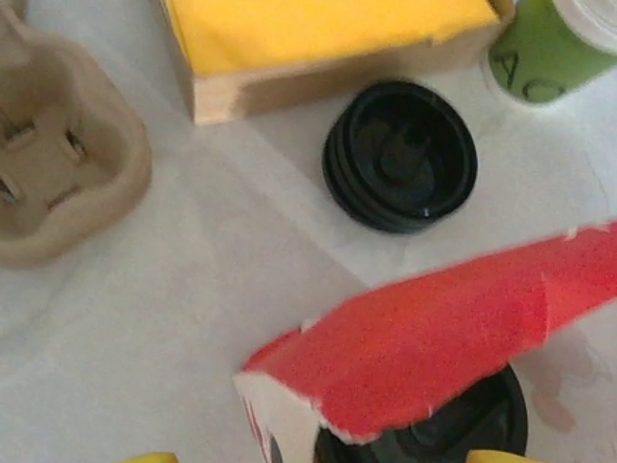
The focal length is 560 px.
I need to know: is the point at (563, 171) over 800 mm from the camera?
No

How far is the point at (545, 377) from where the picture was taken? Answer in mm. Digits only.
233

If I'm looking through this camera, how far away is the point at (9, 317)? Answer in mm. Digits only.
307

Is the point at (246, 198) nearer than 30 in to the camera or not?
Yes

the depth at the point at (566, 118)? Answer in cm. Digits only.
41.3

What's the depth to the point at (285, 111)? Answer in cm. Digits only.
37.0

